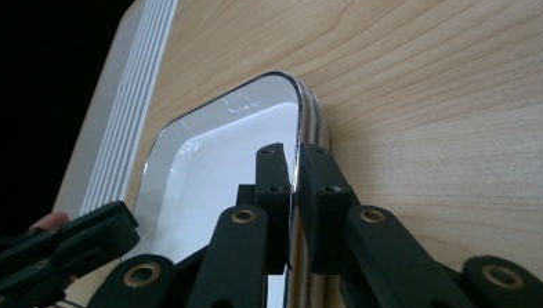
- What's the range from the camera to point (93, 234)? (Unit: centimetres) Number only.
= 17
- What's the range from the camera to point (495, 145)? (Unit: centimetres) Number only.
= 10
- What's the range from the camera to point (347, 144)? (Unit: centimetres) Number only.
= 14
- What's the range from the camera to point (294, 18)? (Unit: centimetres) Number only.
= 20
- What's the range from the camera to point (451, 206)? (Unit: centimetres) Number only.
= 10
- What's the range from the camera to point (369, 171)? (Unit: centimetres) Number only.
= 13
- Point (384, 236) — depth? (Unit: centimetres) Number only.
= 6
